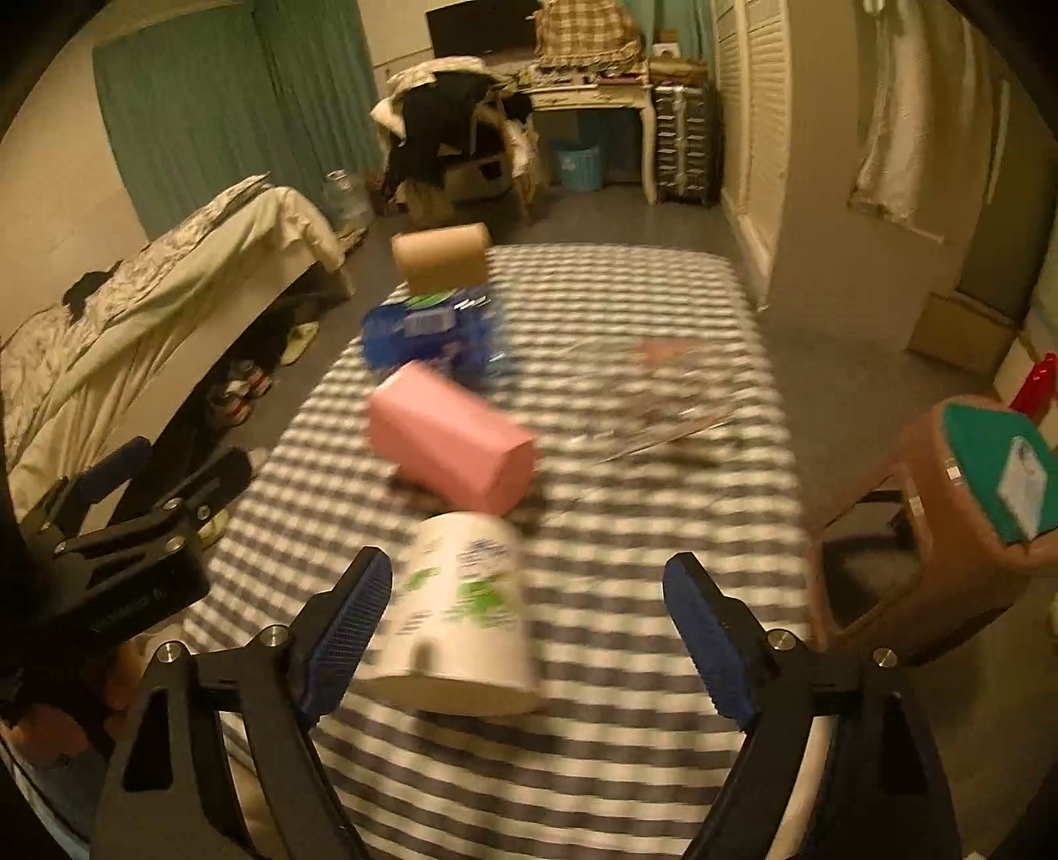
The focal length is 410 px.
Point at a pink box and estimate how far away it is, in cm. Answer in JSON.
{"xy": [450, 440], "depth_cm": 20.9}
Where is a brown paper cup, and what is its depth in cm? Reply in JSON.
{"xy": [442, 258], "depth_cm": 35.2}
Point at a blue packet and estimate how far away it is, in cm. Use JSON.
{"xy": [430, 331], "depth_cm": 27.4}
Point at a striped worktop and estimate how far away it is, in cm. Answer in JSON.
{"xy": [629, 298], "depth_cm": 36.5}
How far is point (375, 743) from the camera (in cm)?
15.2
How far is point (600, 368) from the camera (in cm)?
30.4
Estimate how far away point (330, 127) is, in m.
2.237
